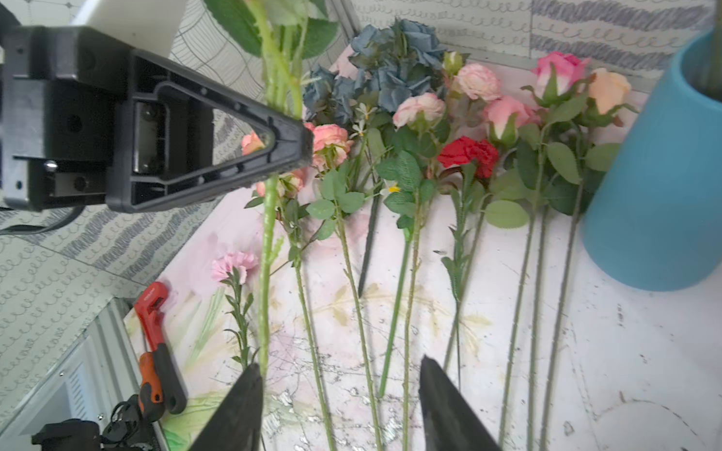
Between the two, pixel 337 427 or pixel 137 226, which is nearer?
pixel 337 427

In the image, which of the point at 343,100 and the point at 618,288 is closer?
the point at 618,288

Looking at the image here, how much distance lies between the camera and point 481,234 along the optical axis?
0.412m

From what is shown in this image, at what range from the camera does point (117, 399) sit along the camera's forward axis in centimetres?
50.4

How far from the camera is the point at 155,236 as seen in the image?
0.616 metres

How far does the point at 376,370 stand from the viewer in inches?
15.49

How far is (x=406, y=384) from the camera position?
1.194ft

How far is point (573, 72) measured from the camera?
0.361 metres

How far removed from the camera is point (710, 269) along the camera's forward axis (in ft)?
0.975

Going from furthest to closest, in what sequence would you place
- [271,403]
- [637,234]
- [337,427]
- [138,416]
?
[138,416]
[271,403]
[337,427]
[637,234]

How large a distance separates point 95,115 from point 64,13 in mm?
445

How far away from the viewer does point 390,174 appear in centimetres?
44.5

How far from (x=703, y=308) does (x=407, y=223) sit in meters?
0.277

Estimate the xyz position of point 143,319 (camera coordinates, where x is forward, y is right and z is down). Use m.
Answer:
(0.538, -0.368, 0.147)

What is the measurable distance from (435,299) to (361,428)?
0.154 metres

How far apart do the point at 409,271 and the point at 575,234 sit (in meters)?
0.184

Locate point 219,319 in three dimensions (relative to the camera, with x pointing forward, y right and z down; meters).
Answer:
(0.502, -0.221, 0.134)

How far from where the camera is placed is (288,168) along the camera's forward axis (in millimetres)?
143

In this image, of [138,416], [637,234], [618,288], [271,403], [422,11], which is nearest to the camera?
[637,234]

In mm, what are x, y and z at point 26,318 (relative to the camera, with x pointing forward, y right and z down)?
(521, -565, 145)

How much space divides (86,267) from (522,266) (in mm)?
687

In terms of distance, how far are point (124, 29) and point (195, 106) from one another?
0.044 m

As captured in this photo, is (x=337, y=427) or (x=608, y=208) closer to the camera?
(x=608, y=208)
